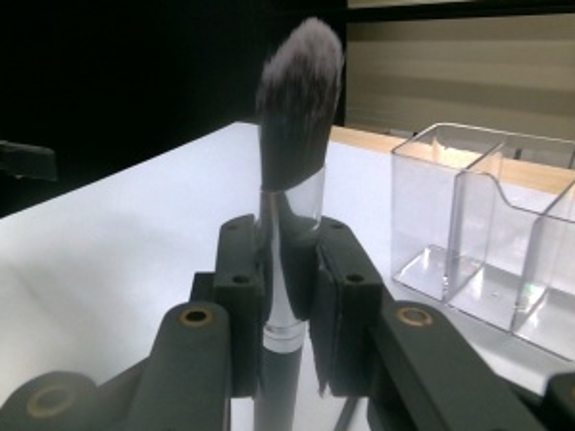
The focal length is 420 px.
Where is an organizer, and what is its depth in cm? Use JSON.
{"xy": [522, 229], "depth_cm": 21.1}
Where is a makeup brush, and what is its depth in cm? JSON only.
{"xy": [299, 91], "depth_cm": 7.2}
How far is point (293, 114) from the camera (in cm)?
7.4
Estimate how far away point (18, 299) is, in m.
0.356
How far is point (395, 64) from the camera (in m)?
1.545
